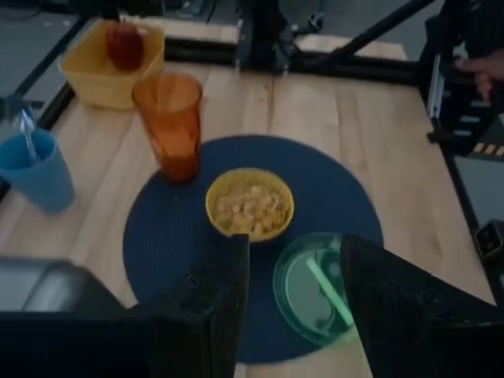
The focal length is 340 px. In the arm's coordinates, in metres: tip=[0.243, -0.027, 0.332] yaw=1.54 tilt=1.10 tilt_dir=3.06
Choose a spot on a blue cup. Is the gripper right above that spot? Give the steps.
Blue cup: pixel (36, 172)
Spot straight below the gripper: below the picture
Error right in the picture: about -0.287 m
Error up in the picture: about 0.249 m
Picture right, in the arm's axes = (cos(yaw), sin(yaw)) = (cos(1.54), sin(1.54)) = (0.031, 1.000)
Picture up, in the arm's axes = (-sin(yaw), cos(yaw)) = (-1.000, 0.031)
Move = error right * picture right + error up * picture up = -0.287 * (0.031, 1.000) + 0.249 * (-1.000, 0.031) = (-0.258, -0.279) m
Goal = tip + move = (0.243, -0.027) + (-0.258, -0.279) = (-0.015, -0.306) m
Distance to move = sqrt((-0.258)^2 + (-0.279)^2) = 0.380 m
Lined up (within 0.02 m)? 0.380 >= 0.02, so no
